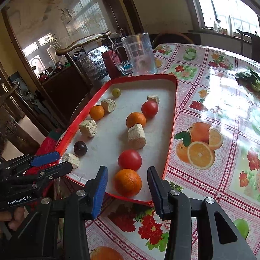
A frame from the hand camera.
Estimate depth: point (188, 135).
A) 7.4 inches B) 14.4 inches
A
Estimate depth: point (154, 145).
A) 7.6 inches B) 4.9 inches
A
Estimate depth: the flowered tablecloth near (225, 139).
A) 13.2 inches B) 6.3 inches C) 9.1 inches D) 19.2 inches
B
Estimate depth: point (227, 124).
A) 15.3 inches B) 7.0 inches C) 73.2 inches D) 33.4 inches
B
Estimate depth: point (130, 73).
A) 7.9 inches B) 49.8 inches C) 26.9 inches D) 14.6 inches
D
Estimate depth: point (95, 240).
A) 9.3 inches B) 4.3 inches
B
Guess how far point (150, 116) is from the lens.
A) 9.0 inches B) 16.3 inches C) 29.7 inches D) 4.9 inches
A
